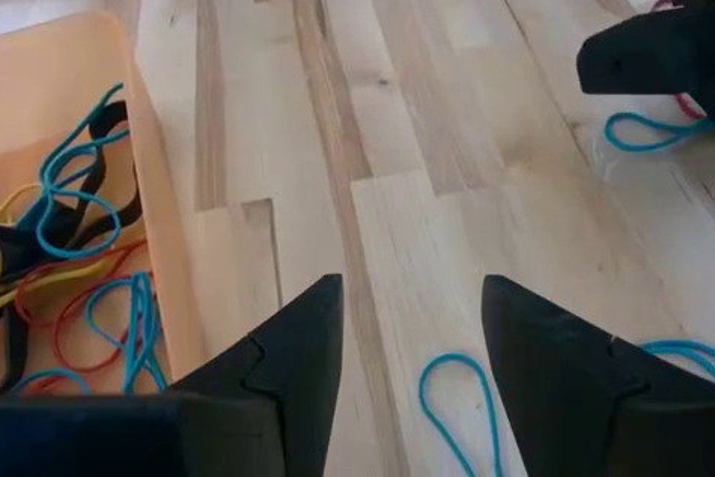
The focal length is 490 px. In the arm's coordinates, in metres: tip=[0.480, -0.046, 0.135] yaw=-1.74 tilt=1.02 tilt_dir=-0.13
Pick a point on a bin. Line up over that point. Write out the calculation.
Bin: at (35, 161)
Going straight down, the gripper lands at: (414, 433)
Offset right in the picture: about -0.221 m
Offset up in the picture: about 0.153 m
Picture right, in the arm's axes = (cos(yaw), sin(yaw)) = (cos(-1.74), sin(-1.74)) = (-0.168, -0.986)
Picture up, in the arm's axes = (-sin(yaw), cos(yaw)) = (0.986, -0.168)
Move = offset right * picture right + offset up * picture up = -0.221 * (-0.168, -0.986) + 0.153 * (0.986, -0.168) = (0.188, 0.192) m
Goal = tip + move = (0.480, -0.046) + (0.188, 0.192) = (0.668, 0.146) m
Distance to move = sqrt(0.188^2 + 0.192^2) = 0.269 m
Lined up already (within 0.02 m)? 0.269 >= 0.02, so no
